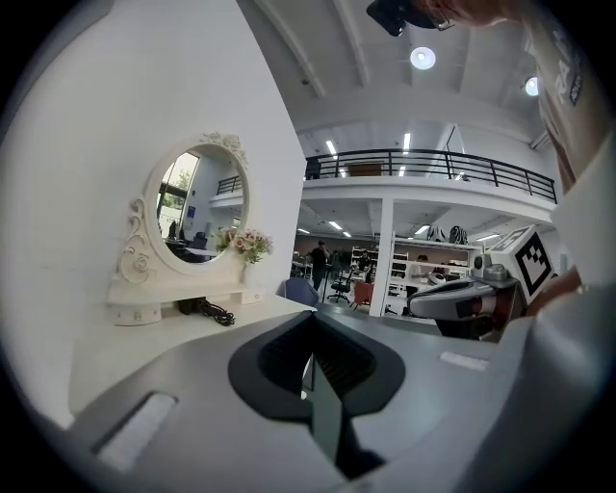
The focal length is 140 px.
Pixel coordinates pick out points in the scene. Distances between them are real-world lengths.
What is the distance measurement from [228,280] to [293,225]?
2.489 feet

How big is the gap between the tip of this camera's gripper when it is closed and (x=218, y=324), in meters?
0.532

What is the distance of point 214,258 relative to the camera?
64.8 cm

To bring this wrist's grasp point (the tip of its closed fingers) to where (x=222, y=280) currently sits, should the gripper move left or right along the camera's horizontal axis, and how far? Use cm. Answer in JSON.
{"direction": "left", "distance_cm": 45.2}

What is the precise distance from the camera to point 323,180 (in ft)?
10.340

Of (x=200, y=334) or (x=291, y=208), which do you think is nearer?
(x=200, y=334)

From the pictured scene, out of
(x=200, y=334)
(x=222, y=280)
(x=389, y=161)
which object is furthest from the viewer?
(x=389, y=161)

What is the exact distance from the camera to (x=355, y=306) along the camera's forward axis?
3.387 metres

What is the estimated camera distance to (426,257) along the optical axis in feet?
9.231

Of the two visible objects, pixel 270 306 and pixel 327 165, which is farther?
pixel 327 165

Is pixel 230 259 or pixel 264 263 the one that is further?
pixel 264 263

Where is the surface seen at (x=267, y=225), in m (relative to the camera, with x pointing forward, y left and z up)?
(0.957, 0.284, 0.122)

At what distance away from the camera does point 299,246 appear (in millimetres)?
5886

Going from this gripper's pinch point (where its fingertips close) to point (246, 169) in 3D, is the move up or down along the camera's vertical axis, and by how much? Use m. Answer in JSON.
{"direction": "up", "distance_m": 0.458}

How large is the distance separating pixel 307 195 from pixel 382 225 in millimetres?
1827

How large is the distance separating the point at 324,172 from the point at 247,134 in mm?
3132

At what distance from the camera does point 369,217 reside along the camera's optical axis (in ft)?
14.387

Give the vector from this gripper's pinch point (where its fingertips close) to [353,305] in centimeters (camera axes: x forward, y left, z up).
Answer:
(346.3, -117.4, -158.7)

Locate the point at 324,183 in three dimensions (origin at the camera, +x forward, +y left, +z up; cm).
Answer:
(312.4, -35.8, 136.7)

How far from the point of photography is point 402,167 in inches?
107.18

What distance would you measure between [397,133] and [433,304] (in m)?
5.501

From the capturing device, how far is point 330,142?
4415mm

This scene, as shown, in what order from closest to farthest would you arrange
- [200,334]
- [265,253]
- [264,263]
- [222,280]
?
[200,334] < [222,280] < [265,253] < [264,263]

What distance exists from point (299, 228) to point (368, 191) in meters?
3.240

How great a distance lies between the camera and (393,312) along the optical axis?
3130 millimetres

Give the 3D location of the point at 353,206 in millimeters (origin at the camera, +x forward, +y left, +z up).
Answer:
(3683, -1183, 989)

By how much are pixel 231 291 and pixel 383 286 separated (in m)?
2.625
